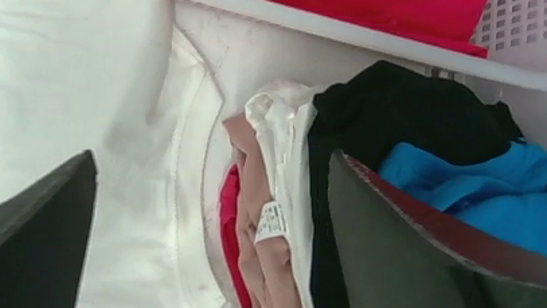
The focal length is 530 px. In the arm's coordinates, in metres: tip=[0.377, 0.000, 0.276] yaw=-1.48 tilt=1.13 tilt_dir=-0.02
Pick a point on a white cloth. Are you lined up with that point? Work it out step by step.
White cloth: at (281, 113)
Where the gripper would land if lowered straight down: (139, 207)
Gap right in the image ≈ 0.091 m
Gap up in the image ≈ 0.060 m
Image right, in the arm's axes = (cos(yaw), sin(yaw)) = (cos(-1.48), sin(-1.48)) = (0.091, -0.996)
Image up, in the arm's axes = (-sin(yaw), cos(yaw)) = (0.996, 0.091)
Move = gap right × image right + gap up × image up = 0.091 × (0.091, -0.996) + 0.060 × (0.996, 0.091) = (0.068, -0.085) m
Target = tip + move = (0.377, 0.000) + (0.068, -0.085) = (0.445, -0.085) m
Distance to move = √(0.068² + (-0.085)²) = 0.109 m
Lined up (within 0.02 m)? 0.109 ≥ 0.02, so no
